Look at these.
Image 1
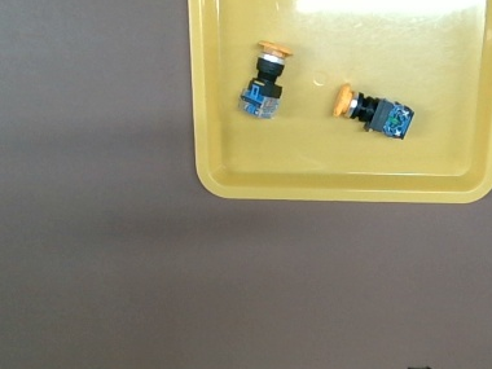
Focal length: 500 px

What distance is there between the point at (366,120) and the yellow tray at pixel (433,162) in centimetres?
9.8cm
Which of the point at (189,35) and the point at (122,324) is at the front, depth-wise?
The point at (189,35)
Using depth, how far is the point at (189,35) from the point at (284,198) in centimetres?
20.1cm
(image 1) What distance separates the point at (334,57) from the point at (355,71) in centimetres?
2.7cm
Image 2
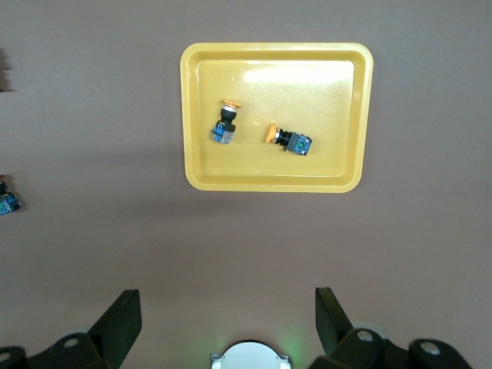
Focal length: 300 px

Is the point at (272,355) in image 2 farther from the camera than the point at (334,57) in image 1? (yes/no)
Yes
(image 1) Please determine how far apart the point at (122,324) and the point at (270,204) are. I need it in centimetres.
25.7cm
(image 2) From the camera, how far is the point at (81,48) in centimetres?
54.1cm
